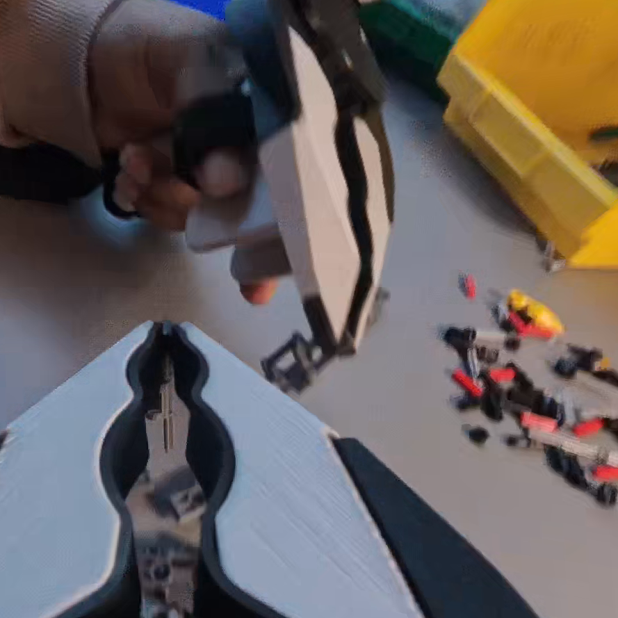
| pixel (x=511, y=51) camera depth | 51.8 cm. |
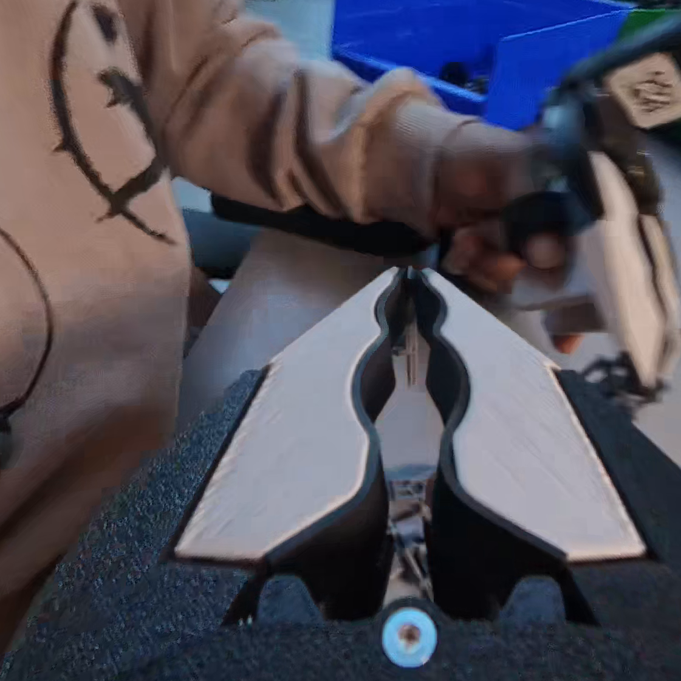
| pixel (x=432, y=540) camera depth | 19.2 cm. |
